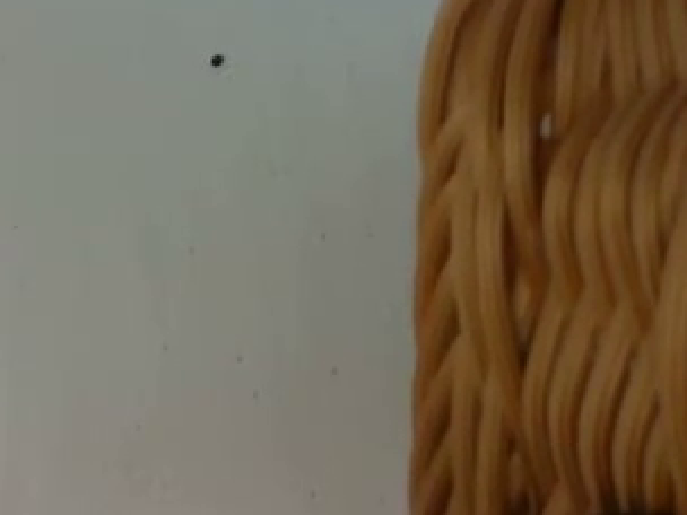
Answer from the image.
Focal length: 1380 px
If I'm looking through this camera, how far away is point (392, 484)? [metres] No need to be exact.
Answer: 0.28 m
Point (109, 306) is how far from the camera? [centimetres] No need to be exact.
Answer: 25 cm
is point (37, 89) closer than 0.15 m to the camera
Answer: no
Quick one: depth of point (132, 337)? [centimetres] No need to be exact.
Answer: 25 cm
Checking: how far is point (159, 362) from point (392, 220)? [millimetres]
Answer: 57 mm
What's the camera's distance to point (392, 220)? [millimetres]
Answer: 278 mm
